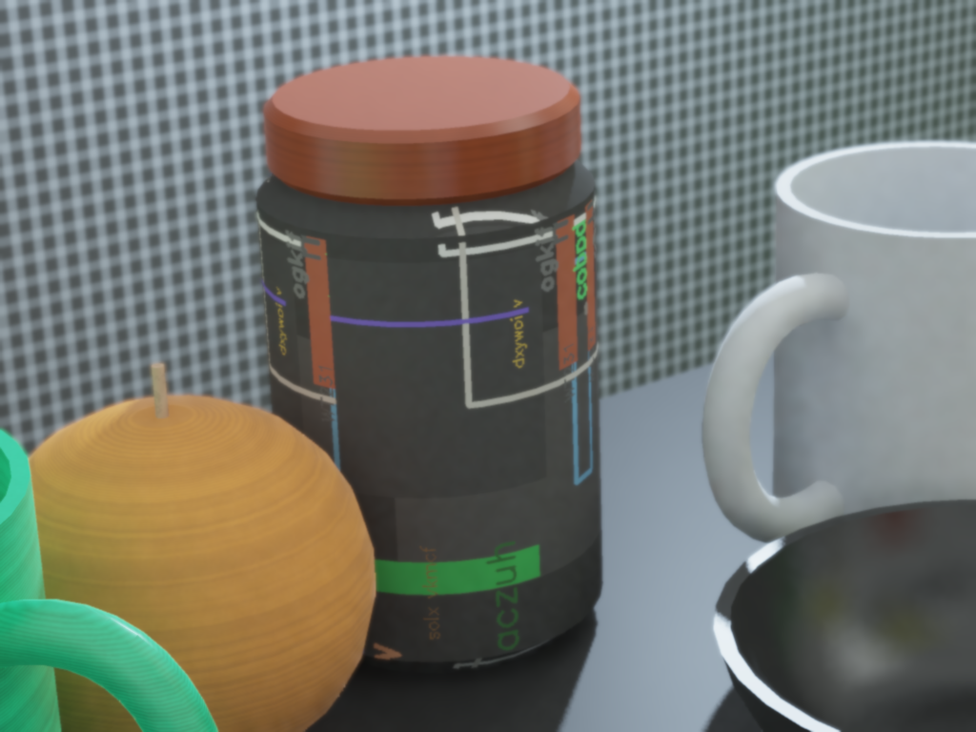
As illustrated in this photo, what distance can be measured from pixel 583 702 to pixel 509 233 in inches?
3.86

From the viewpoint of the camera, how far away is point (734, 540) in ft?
1.73

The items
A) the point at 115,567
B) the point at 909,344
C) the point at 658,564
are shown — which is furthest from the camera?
the point at 658,564

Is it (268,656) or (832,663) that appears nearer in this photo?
(268,656)

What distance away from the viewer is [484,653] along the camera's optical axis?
46.4 cm

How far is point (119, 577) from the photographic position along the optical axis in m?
0.40

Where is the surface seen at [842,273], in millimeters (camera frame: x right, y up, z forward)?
(74, 19, 473)

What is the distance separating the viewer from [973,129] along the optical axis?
1.13m

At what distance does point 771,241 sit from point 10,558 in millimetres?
756

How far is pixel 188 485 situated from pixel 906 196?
8.01 inches

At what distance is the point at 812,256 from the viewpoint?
1.570ft

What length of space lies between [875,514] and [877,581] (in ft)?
0.04

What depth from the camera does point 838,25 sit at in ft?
3.45

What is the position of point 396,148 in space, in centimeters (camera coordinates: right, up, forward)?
(-1.7, 4.1, 42.7)

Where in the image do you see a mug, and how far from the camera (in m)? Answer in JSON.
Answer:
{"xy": [856, 343], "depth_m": 0.476}

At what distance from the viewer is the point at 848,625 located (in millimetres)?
454

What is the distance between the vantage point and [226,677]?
40.3 centimetres

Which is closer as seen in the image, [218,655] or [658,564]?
[218,655]
